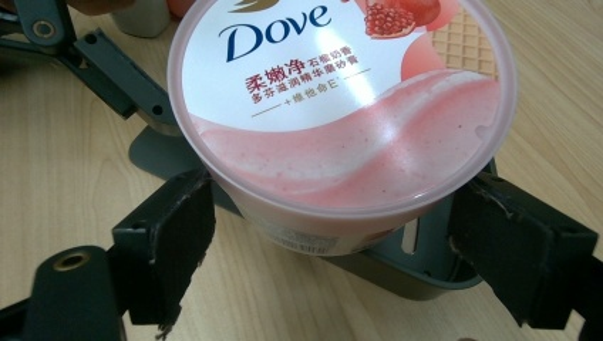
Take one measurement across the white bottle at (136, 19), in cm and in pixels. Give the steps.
Physical size ≈ 4.4 cm
Endpoints: (113, 19), (168, 19)
Size in pixels = 168 - 113 = 55 px
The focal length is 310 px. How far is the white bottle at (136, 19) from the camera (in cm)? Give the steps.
Depth = focal length · physical size / size in pixels = 310 · 4.4 / 55 = 24.8 cm
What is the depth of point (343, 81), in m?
0.073
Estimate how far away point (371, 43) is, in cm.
7.6
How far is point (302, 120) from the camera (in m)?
0.069
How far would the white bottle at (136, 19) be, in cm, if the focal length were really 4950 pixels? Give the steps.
Depth = focal length · physical size / size in pixels = 4950 · 4.4 / 55 = 396.0 cm
